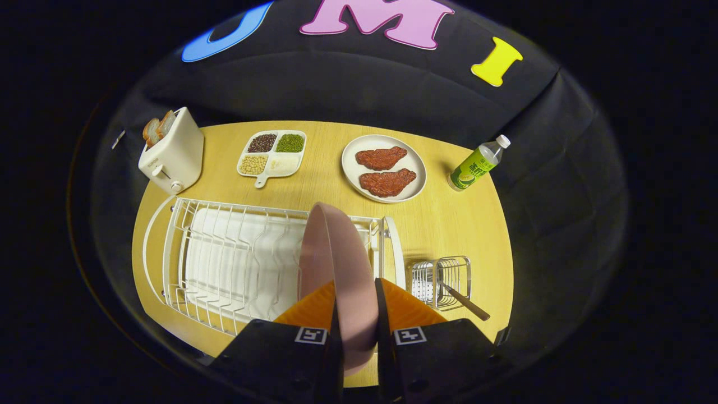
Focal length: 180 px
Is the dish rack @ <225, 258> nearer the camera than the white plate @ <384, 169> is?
Yes

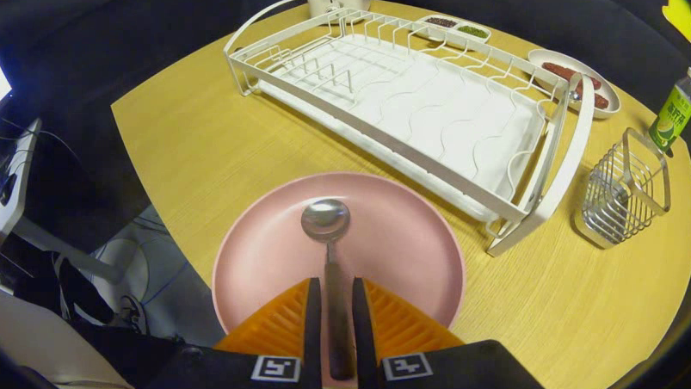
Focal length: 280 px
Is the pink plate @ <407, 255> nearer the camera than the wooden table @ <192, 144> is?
Yes

